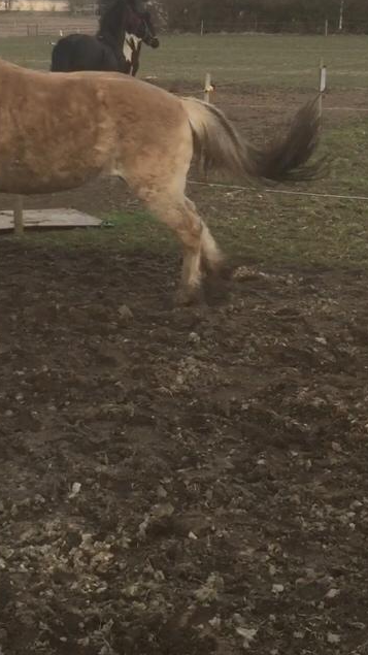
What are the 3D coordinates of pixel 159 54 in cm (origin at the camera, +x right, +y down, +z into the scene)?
(-92, -999, 3242)

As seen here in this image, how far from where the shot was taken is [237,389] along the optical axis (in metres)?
4.26

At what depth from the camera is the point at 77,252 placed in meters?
6.65

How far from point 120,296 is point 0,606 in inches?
118

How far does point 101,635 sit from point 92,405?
4.88 ft

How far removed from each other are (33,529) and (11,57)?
27.2 m

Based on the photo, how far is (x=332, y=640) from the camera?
2.66 meters

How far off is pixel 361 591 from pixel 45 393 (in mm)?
1785

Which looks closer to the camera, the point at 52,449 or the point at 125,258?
the point at 52,449

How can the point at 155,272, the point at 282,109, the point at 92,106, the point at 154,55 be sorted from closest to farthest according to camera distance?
the point at 92,106 < the point at 155,272 < the point at 282,109 < the point at 154,55

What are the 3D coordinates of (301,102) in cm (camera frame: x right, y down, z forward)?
(226, -430, 1709)

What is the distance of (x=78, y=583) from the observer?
2.87m

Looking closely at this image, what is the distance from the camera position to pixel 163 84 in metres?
18.8

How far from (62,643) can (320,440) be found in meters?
1.51

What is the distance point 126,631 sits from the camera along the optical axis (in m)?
2.68

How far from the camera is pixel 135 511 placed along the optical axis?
10.7 ft

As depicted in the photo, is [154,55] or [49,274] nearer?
[49,274]

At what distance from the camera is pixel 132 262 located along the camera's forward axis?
641 centimetres

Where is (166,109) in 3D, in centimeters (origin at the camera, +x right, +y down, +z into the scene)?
(-11, -130, 535)

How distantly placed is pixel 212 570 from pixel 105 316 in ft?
7.82

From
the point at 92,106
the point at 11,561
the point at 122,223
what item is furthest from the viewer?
the point at 122,223

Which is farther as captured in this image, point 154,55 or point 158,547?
point 154,55

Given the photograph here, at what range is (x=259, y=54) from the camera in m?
34.4
